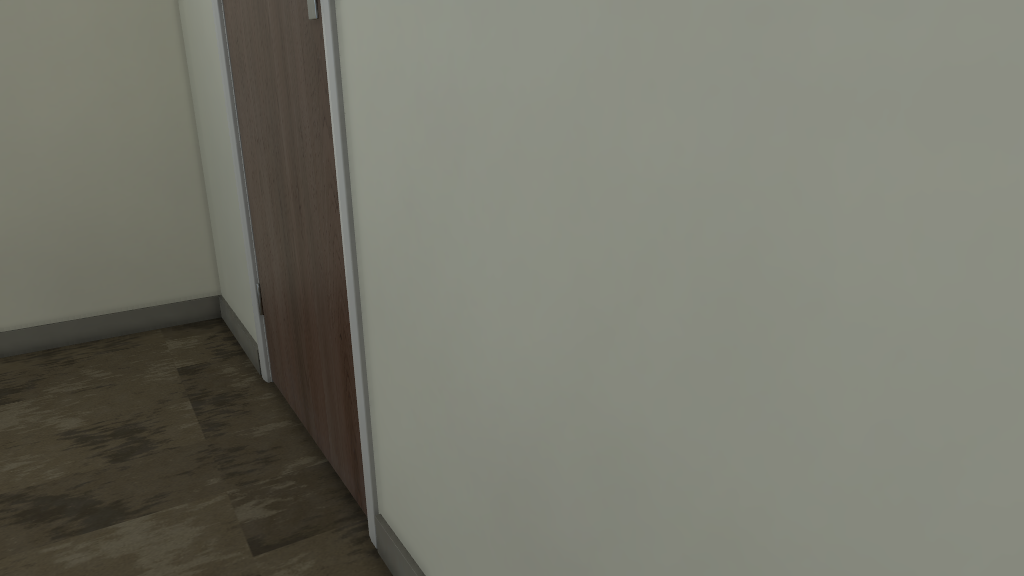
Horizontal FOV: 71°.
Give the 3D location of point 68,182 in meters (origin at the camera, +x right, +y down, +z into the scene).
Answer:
(-1.363, -0.324, 2.225)

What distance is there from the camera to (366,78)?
1004 mm

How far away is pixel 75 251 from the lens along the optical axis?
2282 mm

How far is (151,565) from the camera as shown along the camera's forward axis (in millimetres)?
1314

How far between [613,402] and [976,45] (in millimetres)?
388

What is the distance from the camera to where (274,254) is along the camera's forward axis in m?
1.73

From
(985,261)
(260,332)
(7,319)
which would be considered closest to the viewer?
(985,261)

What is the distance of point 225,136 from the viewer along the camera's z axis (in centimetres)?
197.0

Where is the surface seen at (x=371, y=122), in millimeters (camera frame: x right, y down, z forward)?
(-197, -232, 1017)

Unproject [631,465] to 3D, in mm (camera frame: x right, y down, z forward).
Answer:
(104, 154, 628)

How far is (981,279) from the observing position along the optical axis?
35.3cm

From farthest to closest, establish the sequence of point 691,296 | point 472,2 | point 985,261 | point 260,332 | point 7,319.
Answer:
point 7,319, point 260,332, point 472,2, point 691,296, point 985,261

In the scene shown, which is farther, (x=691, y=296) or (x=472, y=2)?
(x=472, y=2)

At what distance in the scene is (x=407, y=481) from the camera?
1.16 metres

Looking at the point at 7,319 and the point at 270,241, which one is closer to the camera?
the point at 270,241

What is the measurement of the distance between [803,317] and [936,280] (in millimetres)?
87

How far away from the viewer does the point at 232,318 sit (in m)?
2.35

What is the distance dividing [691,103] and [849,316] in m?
0.18

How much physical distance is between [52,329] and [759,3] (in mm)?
2475

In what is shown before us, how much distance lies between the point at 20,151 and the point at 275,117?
116.3cm

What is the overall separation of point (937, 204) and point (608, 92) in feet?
0.89

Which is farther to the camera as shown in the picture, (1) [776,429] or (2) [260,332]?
(2) [260,332]

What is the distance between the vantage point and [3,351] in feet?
7.35
